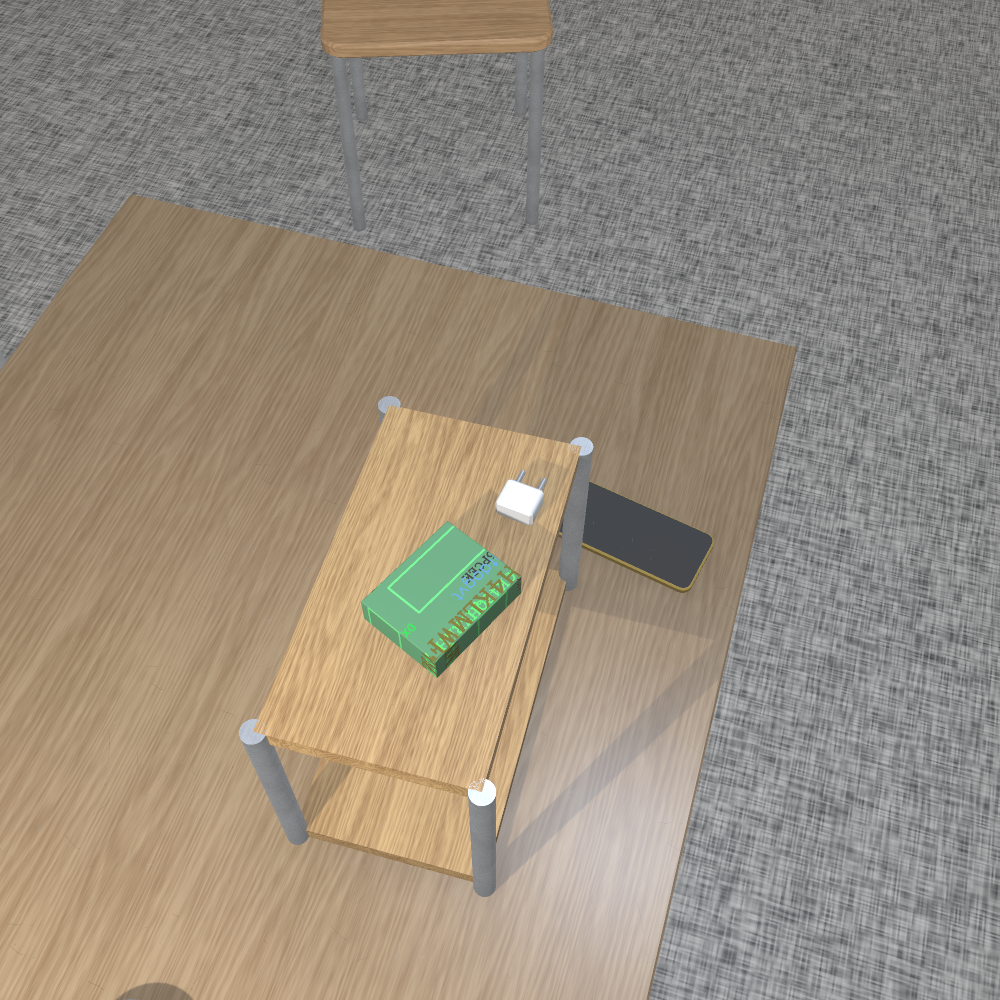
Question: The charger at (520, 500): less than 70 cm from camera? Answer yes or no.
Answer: no

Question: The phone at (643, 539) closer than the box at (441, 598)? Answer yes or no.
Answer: no

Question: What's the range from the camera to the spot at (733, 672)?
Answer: around 190.8 cm

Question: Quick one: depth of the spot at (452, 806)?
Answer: around 100.0 cm

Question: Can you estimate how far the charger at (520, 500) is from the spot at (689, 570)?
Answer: around 30.5 cm

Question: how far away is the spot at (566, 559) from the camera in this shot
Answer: around 109.5 cm

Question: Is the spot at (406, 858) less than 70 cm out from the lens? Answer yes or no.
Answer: no

